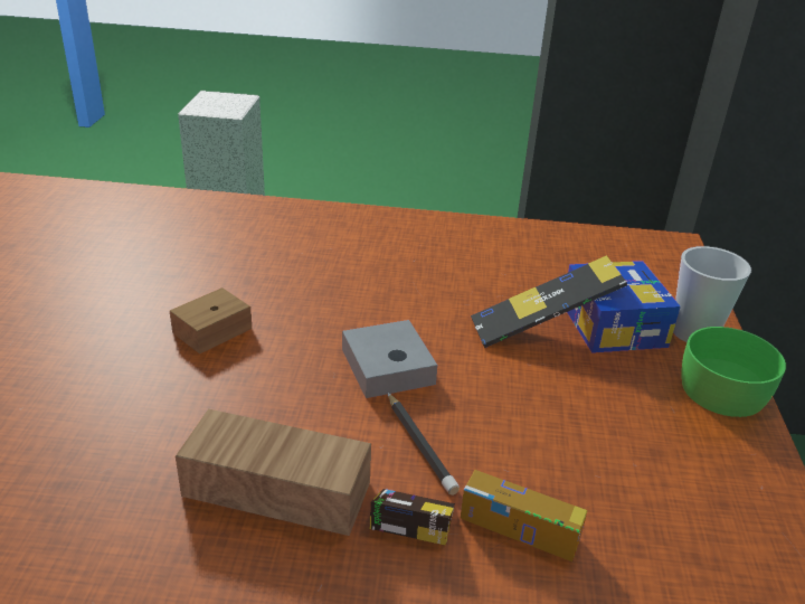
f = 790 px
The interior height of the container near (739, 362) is 3.5 centimeters.
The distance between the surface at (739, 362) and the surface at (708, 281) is 8.7 centimeters.
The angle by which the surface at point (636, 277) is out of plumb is 90°.
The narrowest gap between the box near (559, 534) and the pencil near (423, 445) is 1.0 centimeters.
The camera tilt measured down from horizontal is 33°.
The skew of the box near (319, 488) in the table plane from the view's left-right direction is 14°.
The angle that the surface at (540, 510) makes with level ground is 1°.
